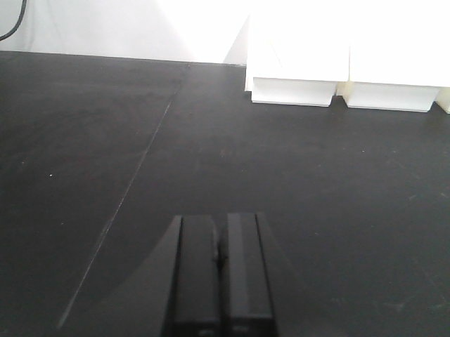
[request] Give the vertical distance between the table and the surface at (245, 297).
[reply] It's 17.3 cm up.
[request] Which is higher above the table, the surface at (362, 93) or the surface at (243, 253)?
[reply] It's the surface at (243, 253).
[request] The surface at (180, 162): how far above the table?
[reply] Its height is 0.0 cm.
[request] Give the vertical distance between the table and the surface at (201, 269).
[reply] It's 16.8 cm up.
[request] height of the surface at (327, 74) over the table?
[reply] Its height is 6.0 cm.
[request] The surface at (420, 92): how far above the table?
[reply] Its height is 3.8 cm.
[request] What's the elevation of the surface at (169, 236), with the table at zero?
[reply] Its height is 16.5 cm.
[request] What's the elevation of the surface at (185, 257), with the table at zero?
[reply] It's 16.7 cm up.
